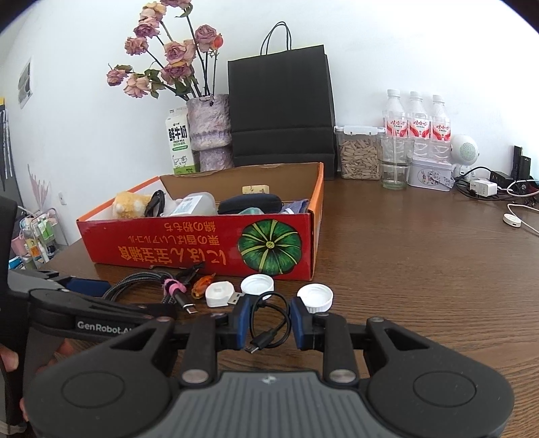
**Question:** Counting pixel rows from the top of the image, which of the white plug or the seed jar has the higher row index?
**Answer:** the white plug

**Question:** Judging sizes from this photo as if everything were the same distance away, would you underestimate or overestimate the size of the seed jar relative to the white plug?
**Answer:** underestimate

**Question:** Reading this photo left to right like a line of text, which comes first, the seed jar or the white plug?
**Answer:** the white plug

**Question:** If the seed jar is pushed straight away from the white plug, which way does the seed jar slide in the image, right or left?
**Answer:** right

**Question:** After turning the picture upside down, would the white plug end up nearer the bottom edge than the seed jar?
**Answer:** no

